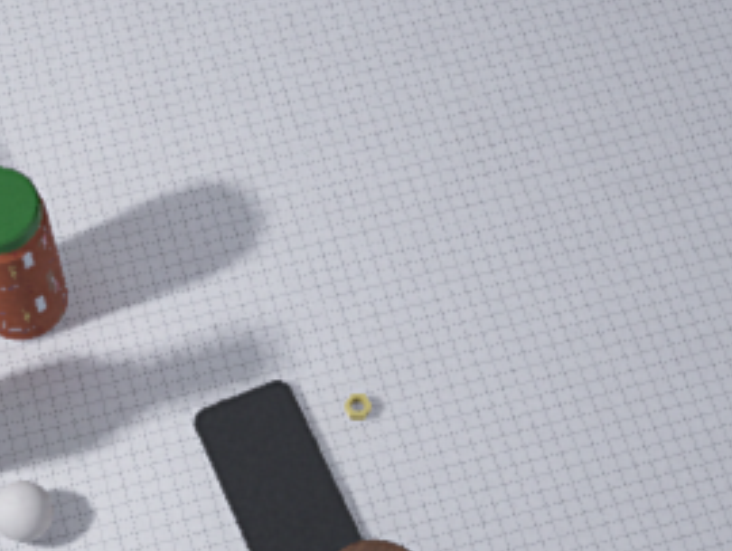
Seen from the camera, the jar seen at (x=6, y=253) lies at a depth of 42.6 inches.
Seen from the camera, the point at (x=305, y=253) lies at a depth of 48.3 inches.
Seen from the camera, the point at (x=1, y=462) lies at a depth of 45.0 inches.
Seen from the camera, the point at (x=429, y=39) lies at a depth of 51.9 inches.
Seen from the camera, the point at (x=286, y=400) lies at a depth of 45.8 inches.
